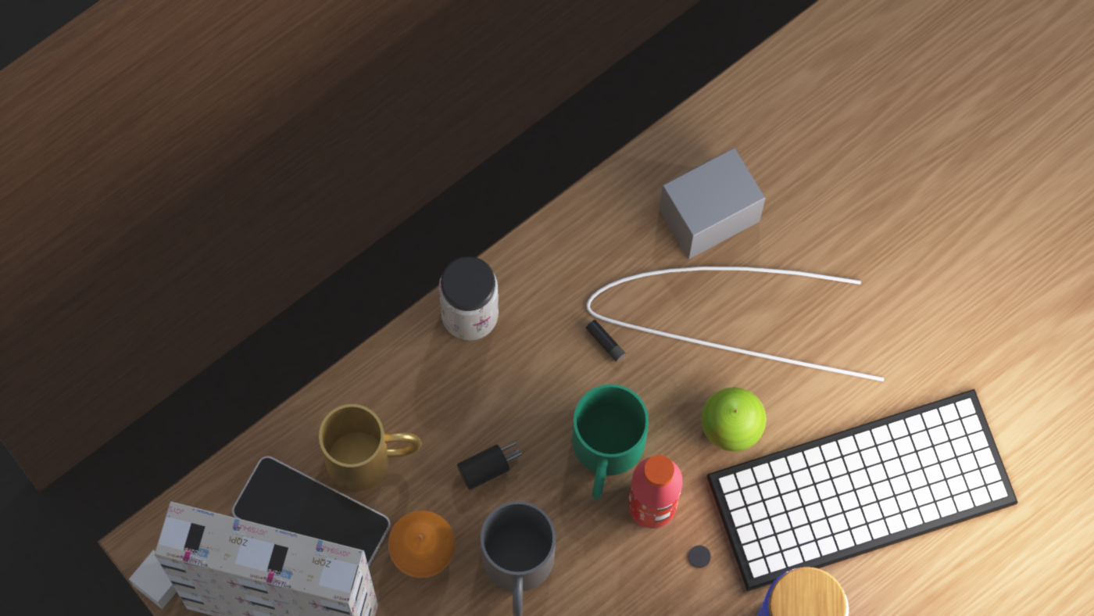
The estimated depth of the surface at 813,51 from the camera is 3.14 metres.
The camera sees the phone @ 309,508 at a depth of 2.98 metres.
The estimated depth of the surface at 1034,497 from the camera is 3.00 metres.
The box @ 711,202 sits 3.01 metres from the camera.
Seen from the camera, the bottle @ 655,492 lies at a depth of 2.86 metres.
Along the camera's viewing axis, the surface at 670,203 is 3.02 metres out.
